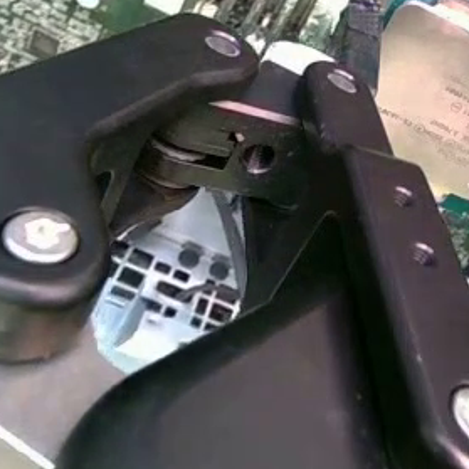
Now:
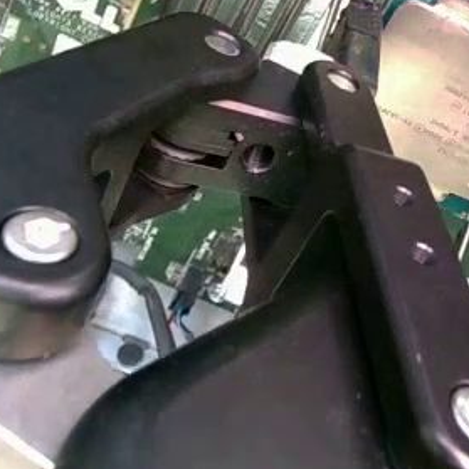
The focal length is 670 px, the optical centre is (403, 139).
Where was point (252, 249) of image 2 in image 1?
on the gripper
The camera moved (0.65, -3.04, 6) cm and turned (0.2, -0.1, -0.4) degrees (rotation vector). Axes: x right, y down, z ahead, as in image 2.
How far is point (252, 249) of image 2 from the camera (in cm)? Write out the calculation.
In image 1: it moves with the camera, so can't triangulate
Estimated depth ≈ 10.5 cm
